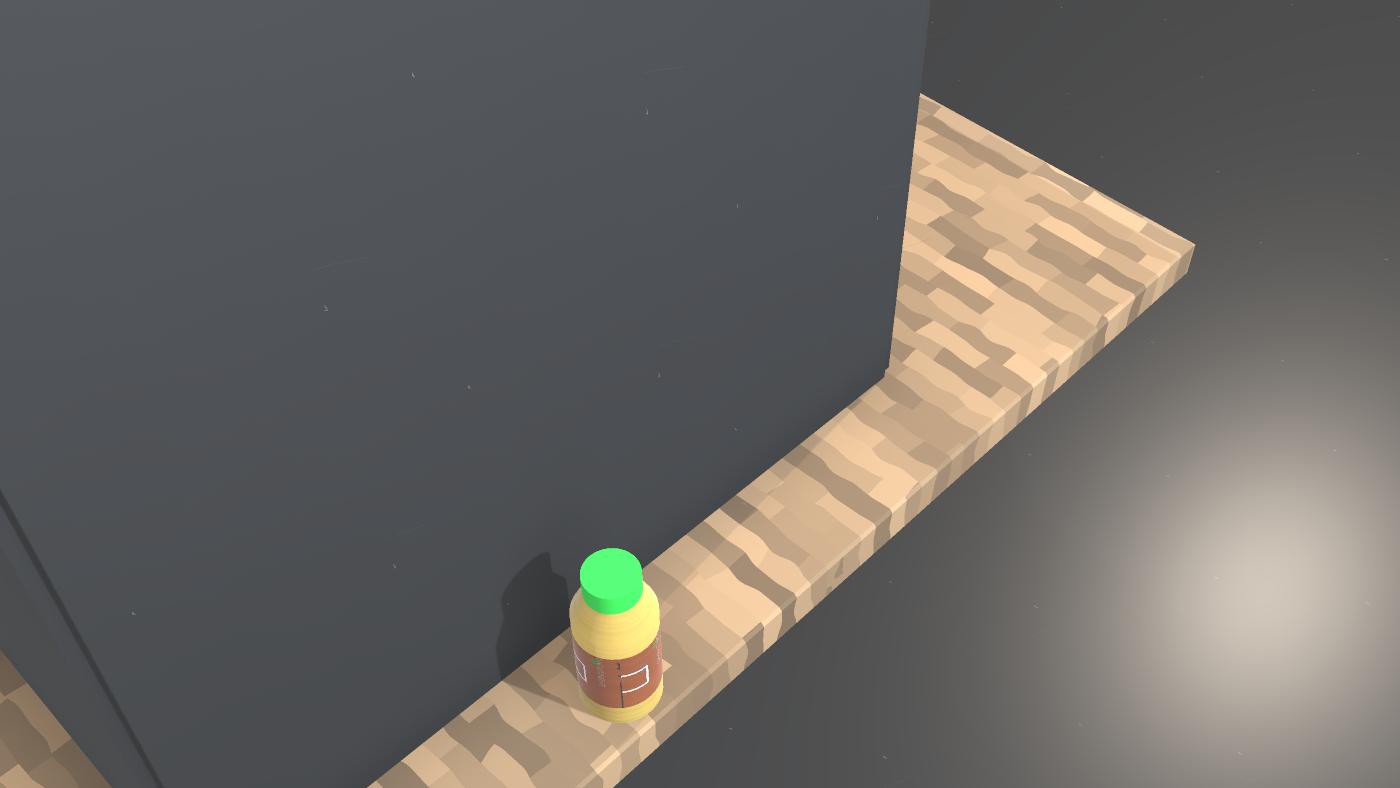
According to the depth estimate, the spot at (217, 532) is 61.4 cm from the camera.
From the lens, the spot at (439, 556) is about 73.5 cm away.
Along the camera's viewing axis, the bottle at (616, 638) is 76.9 cm out.
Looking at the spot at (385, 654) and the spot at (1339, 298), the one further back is the spot at (1339, 298).
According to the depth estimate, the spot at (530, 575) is 80.4 cm from the camera.
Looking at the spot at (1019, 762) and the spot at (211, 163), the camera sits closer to the spot at (211, 163).
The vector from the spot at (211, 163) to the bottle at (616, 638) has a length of 34.1 cm.
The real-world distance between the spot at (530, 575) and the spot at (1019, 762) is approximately 98.2 cm.
